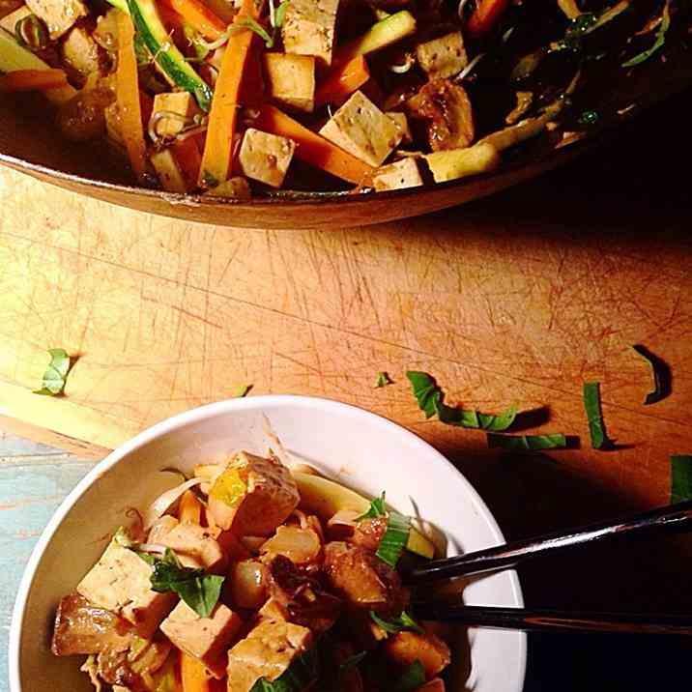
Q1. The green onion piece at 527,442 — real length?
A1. Around 1.1 inches, longest side.

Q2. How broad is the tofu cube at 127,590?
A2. About 0.7 inches.

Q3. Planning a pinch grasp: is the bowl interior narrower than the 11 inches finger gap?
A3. Yes

